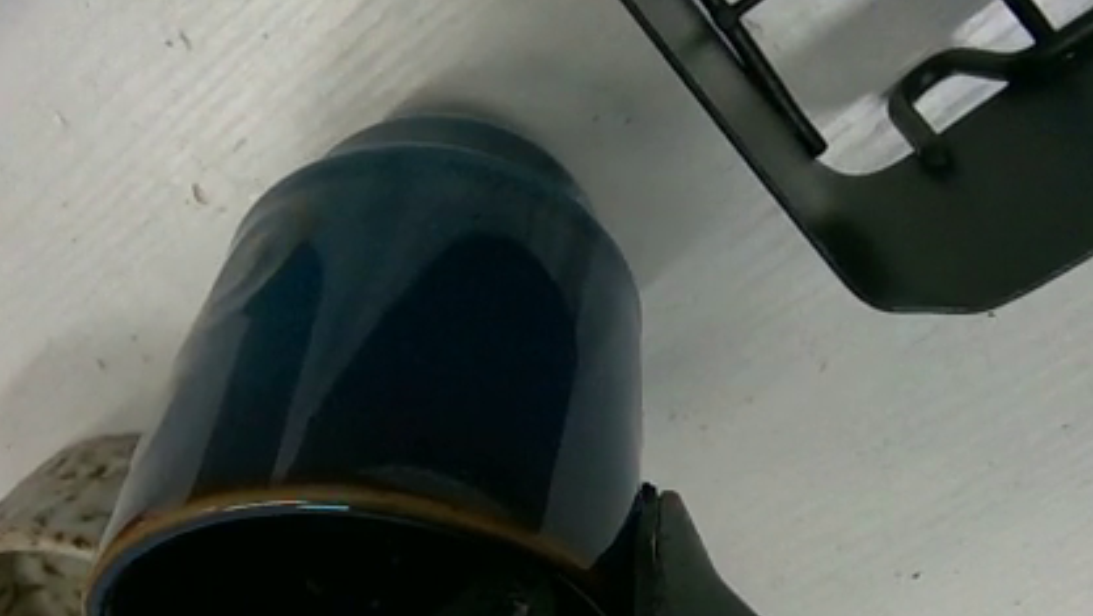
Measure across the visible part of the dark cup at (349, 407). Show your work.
Physical size ≈ 5.8 cm
Edges: (172, 393), (637, 430)
Size in the image = sqrt((637 - 172)^2 + (430 - 393)^2) = 466 px
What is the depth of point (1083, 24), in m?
0.14
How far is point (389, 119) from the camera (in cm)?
17.4
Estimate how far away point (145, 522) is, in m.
0.11
